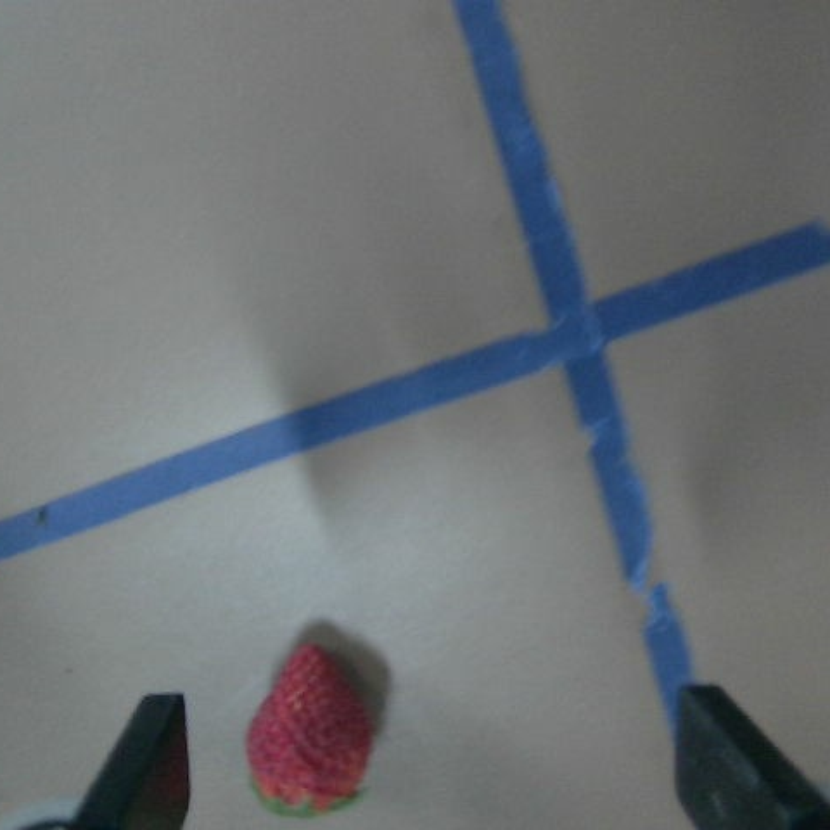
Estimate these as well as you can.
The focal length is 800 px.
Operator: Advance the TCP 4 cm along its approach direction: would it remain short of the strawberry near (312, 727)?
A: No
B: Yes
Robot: B
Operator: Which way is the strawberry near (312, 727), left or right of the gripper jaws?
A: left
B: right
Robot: A
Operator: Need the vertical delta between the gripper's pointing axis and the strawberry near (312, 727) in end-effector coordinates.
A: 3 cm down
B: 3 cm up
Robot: A
